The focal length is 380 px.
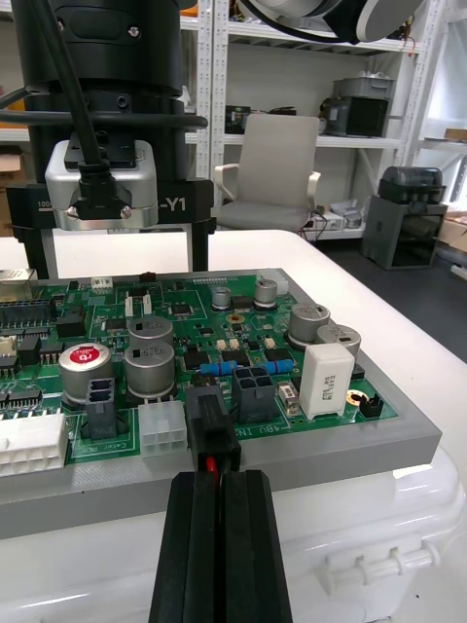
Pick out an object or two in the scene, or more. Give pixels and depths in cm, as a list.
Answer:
- black plug [215,438]: 11.1 cm

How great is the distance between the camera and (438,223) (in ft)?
8.55

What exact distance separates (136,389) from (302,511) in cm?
7.4

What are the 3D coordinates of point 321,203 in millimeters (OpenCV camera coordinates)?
(755, -878, 3154)

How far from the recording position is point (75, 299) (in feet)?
0.72

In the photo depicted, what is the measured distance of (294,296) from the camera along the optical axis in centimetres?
22.3

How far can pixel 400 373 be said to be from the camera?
0.41 meters

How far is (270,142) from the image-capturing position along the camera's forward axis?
2.10m

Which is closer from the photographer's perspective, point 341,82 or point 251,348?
point 251,348

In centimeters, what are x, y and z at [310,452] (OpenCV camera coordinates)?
(2.5, 4.5, 11.9)

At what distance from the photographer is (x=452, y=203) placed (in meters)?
2.82

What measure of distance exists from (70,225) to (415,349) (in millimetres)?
425

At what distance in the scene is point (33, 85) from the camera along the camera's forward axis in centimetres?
20.3

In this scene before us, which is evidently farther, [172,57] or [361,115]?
[361,115]

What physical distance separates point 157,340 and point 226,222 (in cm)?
185.7

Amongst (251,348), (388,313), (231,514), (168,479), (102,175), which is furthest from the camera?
(388,313)

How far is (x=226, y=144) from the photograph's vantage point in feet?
8.20

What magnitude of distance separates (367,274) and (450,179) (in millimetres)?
1074
